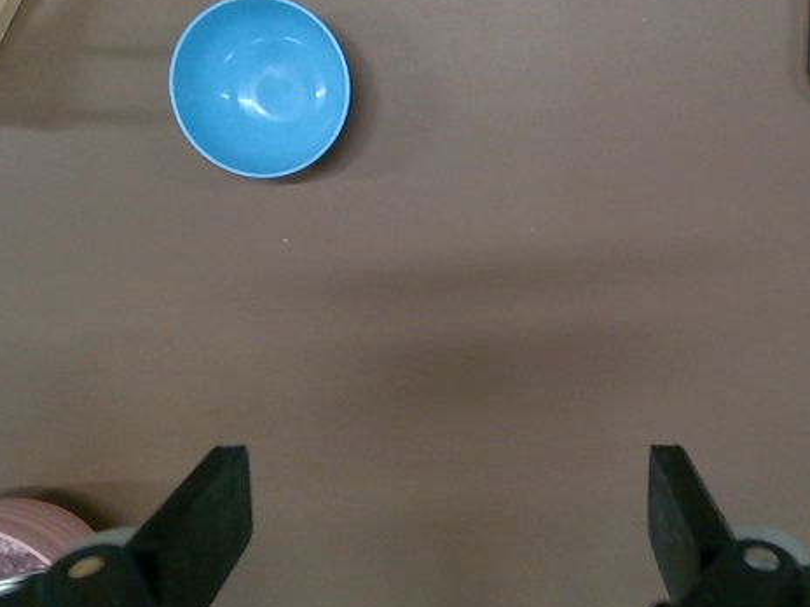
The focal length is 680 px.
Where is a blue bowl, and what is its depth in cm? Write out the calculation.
Position in the image: (257, 67)
Edge pixels: (170, 86), (350, 86)
Apparent size = 350 − 170 = 180 px
Real size ≈ 12.9 cm
Distance from the camera = focal length × real size / apparent size = 680 × 12.9 / 180 = 48.7 cm
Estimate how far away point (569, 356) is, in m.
0.568
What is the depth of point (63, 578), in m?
0.101
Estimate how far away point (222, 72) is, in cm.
51.9
